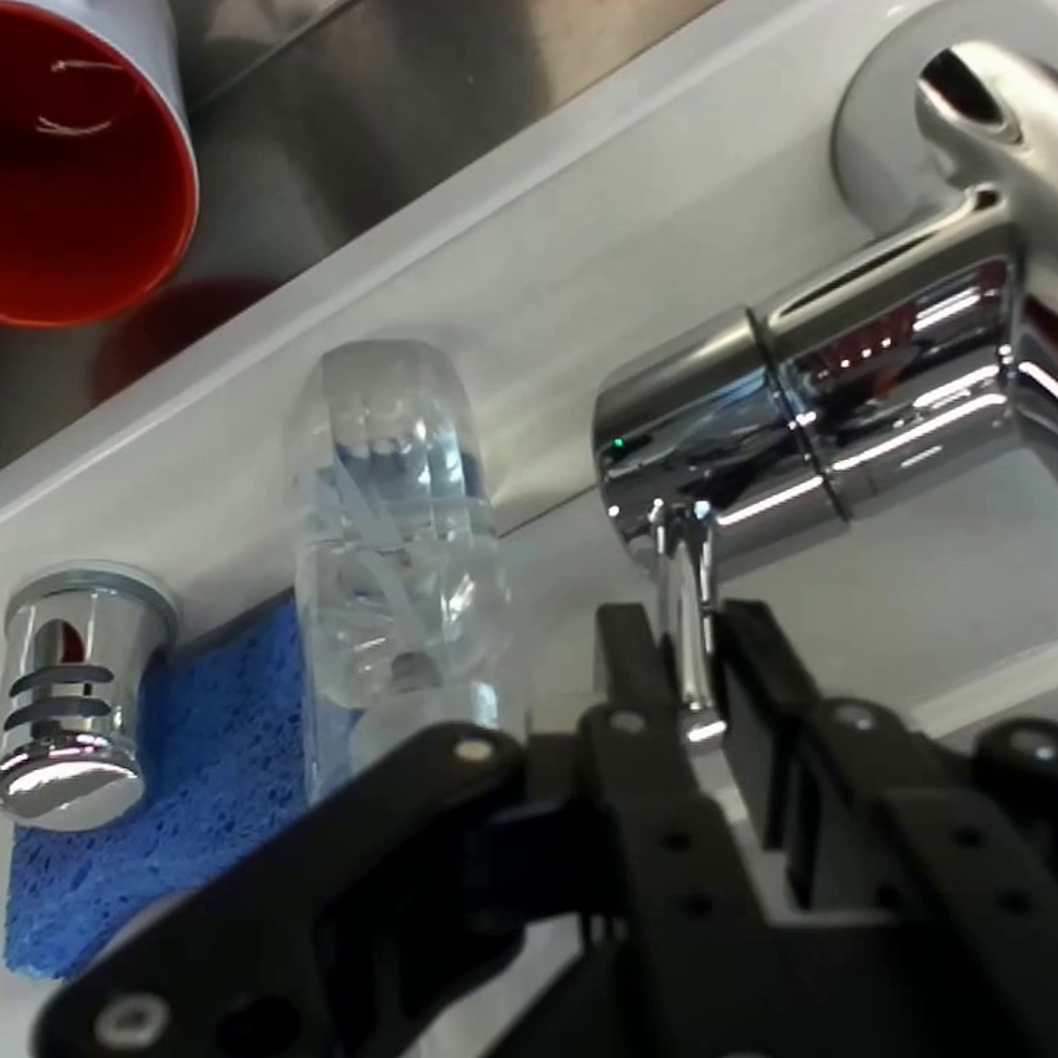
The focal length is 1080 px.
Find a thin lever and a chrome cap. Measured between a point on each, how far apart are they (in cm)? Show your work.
Thin lever: at (686, 595), depth ≈ 17.2 cm
Chrome cap: at (80, 691), depth ≈ 26.5 cm
Difference in the image plane ≈ 13.6 cm
Depth difference = 26.5 − 17.2 = 9.3 cm
Straight-line distance = √(difference in the image plane² + depth difference²) = √(13.6² + 9.3²) = 16.5 cm
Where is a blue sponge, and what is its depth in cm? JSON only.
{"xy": [194, 795], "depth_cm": 27.1}
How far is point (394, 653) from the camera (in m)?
0.22
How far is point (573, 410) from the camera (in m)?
0.27
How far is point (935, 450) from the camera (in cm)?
18.9
